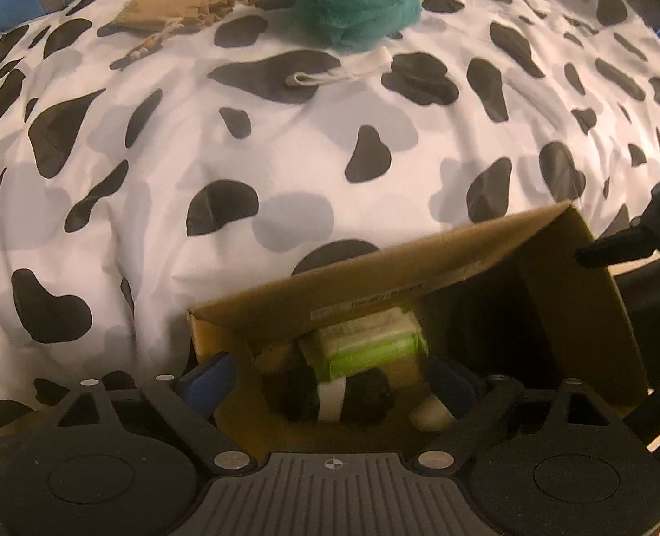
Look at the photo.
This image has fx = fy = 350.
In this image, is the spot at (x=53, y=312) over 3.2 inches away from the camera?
yes

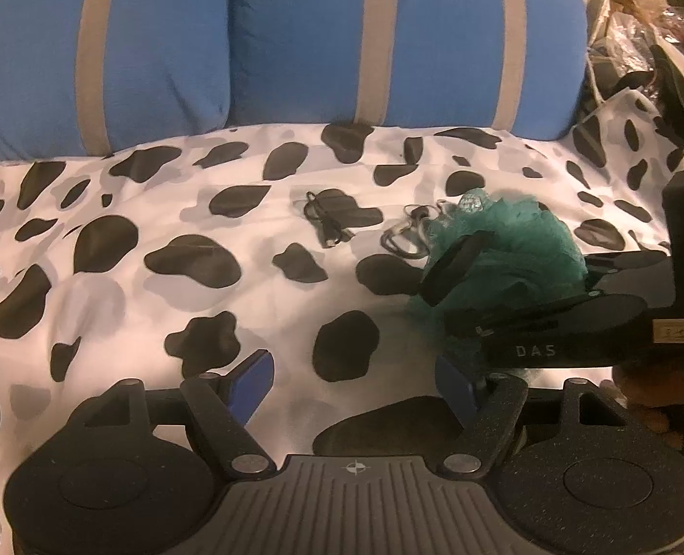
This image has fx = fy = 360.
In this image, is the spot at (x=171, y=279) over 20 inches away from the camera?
no

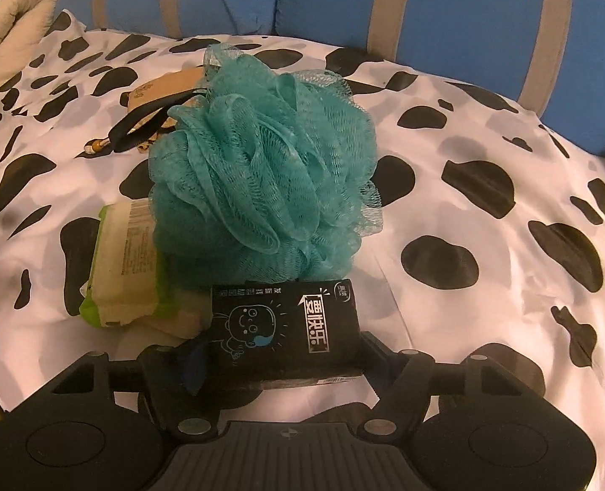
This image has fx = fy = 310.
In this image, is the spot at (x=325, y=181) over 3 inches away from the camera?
yes

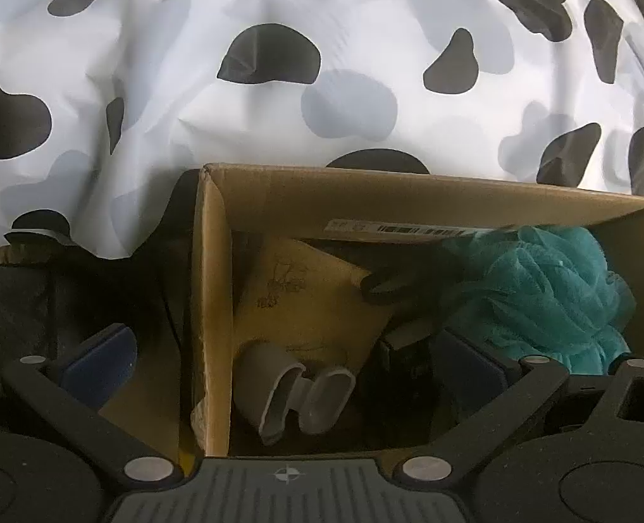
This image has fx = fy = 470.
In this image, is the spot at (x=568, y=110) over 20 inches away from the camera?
no

